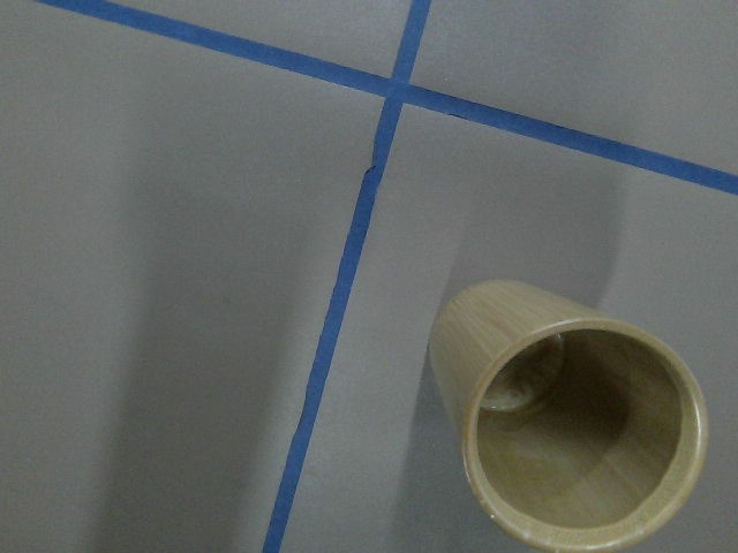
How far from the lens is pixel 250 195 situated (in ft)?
0.974

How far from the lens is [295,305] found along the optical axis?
303mm

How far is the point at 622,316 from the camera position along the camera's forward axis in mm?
302

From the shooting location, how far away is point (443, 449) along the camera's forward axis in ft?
1.023

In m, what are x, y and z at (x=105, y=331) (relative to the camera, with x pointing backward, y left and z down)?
(-0.306, 0.152, 0.032)

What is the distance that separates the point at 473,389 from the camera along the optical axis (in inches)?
7.07

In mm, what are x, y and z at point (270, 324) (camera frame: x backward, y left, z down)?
(-305, 57, 28)

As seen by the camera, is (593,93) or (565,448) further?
(593,93)

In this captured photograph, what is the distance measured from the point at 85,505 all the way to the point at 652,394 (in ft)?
1.030

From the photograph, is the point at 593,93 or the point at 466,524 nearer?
the point at 593,93

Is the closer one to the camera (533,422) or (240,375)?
(533,422)

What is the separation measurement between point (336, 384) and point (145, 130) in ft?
0.581

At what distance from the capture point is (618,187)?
0.966 ft

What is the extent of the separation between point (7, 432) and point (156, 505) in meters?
0.097

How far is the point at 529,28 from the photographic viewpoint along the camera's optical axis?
0.286 m

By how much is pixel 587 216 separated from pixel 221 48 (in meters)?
0.220

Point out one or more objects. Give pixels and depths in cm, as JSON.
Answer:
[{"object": "empty tan bamboo cup", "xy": [571, 426], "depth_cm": 26.0}]

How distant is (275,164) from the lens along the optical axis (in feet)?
0.967
